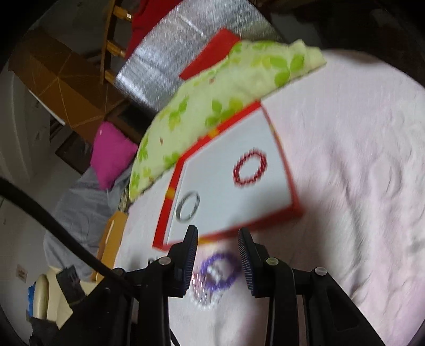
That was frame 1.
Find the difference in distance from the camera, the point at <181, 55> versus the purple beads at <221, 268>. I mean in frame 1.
Close to 51.7 cm.
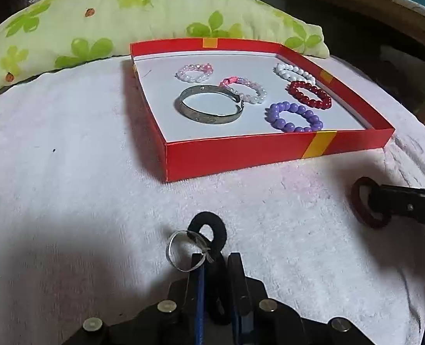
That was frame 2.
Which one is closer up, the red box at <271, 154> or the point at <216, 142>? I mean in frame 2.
The point at <216, 142> is closer to the camera.
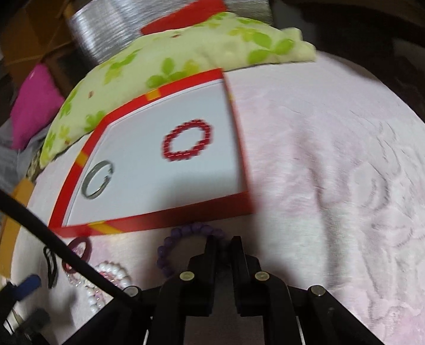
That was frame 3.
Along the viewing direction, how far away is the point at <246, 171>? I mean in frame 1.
25.4 cm, roughly.
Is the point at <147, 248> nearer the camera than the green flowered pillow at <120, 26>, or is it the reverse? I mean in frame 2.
It looks like the point at <147, 248> is nearer.
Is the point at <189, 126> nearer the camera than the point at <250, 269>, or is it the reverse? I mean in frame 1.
Closer: the point at <250, 269>
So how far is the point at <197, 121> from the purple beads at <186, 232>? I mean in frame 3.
The distance is about 14.6 cm.
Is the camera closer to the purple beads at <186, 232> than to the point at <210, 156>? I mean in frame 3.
yes
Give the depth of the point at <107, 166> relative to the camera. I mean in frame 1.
Maybe 85.1 cm.
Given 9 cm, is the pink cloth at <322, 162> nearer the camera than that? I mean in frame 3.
no
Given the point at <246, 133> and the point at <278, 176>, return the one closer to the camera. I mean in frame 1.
The point at <278, 176> is the nearer one.
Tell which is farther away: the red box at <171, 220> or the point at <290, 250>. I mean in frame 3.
The red box at <171, 220>.
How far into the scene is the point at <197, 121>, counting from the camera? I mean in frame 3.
Close to 22.9 cm.
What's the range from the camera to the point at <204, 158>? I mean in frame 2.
Close to 15.4 cm.
